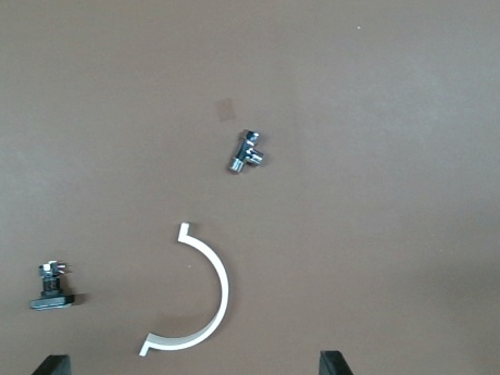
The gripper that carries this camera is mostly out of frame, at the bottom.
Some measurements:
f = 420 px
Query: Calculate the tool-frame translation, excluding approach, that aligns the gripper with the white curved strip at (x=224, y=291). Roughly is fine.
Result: right by 1 cm, down by 10 cm
